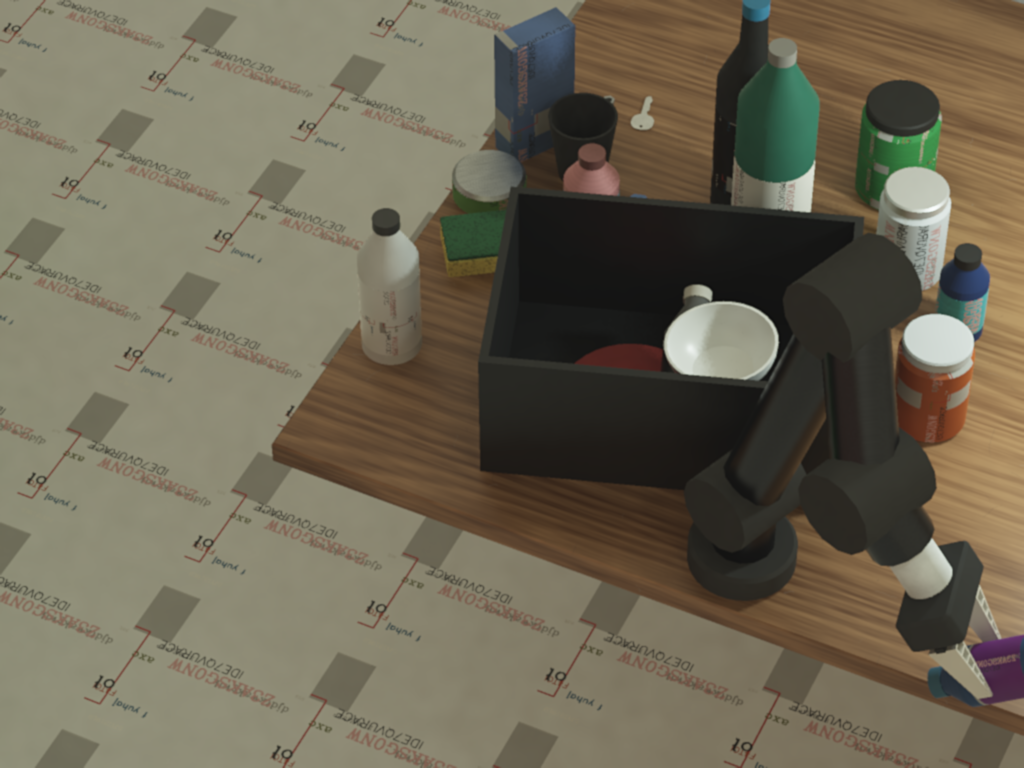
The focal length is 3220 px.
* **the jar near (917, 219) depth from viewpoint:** 3.50 metres.
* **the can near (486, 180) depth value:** 3.66 metres.
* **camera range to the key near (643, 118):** 3.78 metres.
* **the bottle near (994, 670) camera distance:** 3.04 metres.
